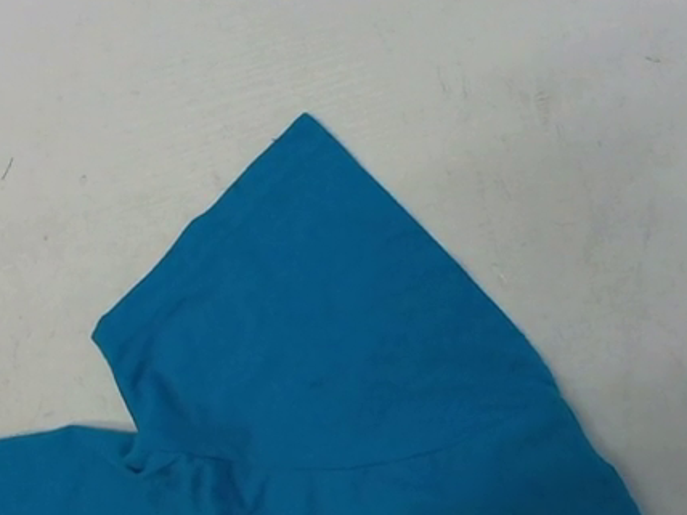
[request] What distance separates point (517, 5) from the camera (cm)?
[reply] 28.5
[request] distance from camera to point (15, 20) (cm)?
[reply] 34.3
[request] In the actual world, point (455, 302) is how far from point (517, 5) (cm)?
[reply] 13.5
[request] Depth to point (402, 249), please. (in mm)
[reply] 289
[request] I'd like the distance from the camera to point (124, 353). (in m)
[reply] 0.320
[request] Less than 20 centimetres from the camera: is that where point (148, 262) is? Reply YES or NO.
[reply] NO
